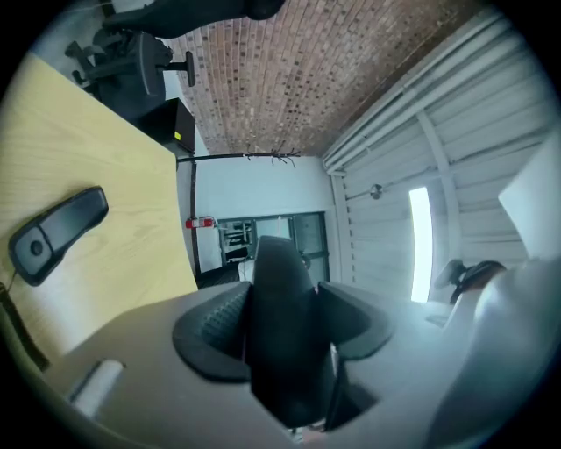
Question: how far away is pixel x=362, y=260 from the camera in this shot
[m]
Answer: 2.10m

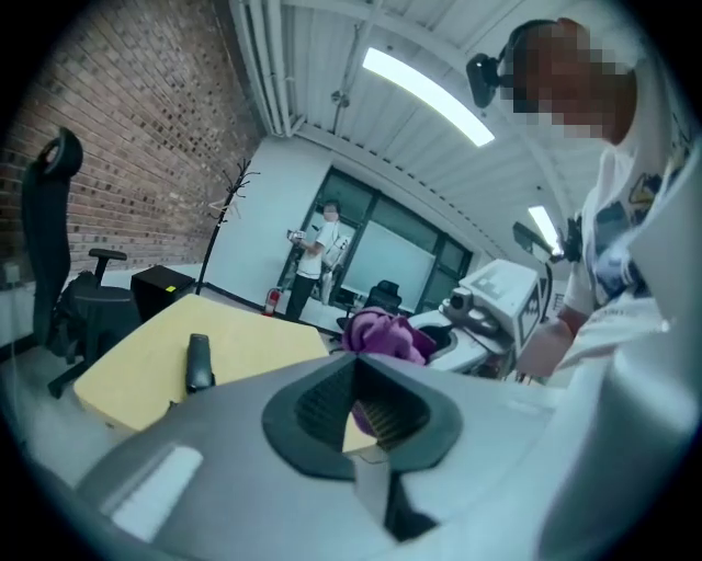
Question: how far away is the cloth @ x=384, y=335 from the camera in this shot
[m]
Answer: 0.12m

